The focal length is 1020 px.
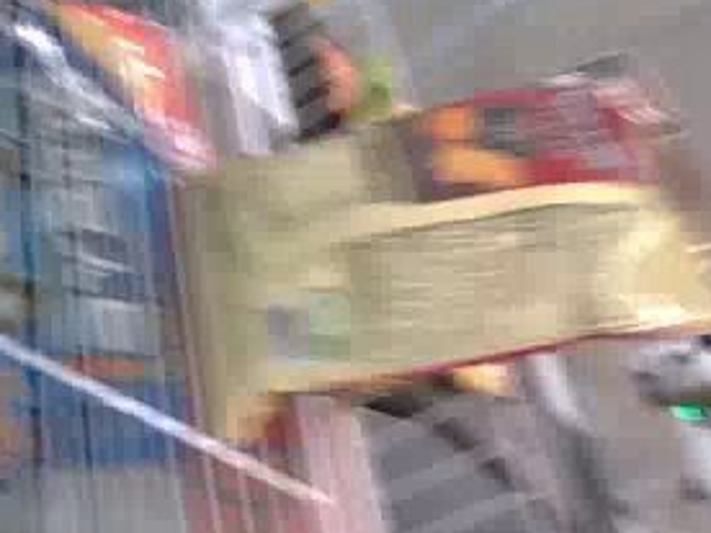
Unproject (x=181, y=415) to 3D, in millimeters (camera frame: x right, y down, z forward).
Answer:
(-81, 70, 468)

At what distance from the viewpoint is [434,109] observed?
0.468 m

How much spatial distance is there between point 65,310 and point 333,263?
137 millimetres

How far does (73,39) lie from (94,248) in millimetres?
129

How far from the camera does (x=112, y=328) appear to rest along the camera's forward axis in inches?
18.86

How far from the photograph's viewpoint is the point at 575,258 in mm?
429

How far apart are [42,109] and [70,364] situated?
143 millimetres

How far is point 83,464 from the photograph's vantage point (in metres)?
0.468

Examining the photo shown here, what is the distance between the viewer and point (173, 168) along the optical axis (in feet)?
1.790

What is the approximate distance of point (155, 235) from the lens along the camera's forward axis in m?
0.516

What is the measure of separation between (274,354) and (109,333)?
0.099 metres

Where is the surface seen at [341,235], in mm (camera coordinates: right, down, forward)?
(-6, -12, 429)

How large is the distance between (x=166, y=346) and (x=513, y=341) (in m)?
0.172

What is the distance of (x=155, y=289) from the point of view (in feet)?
1.644

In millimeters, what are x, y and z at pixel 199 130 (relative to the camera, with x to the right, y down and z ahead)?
(-89, -77, 588)

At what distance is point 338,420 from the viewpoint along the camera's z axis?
0.493 m

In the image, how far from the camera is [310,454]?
485mm

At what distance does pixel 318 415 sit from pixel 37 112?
212 millimetres
